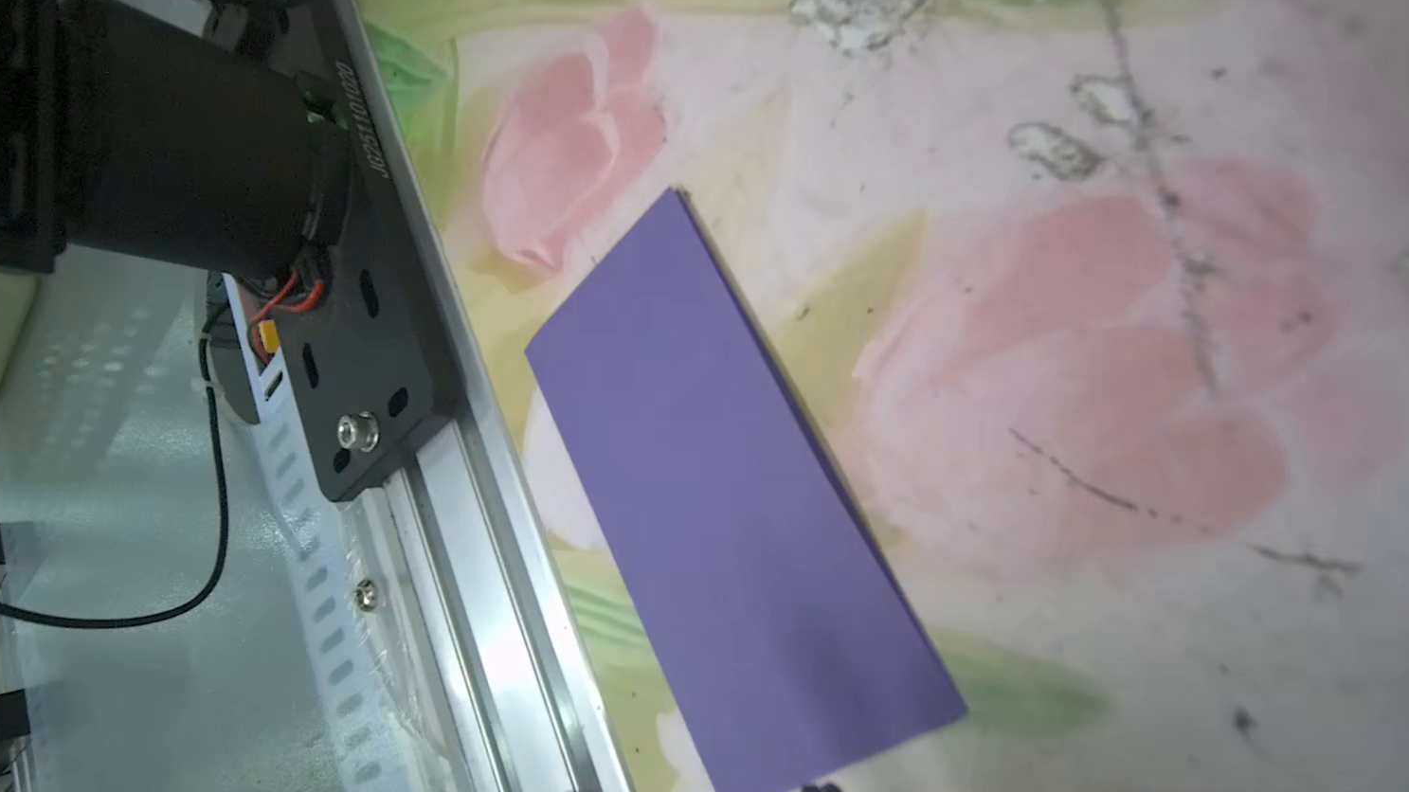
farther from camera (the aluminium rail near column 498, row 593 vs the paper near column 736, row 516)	The aluminium rail
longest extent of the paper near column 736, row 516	12.1 cm
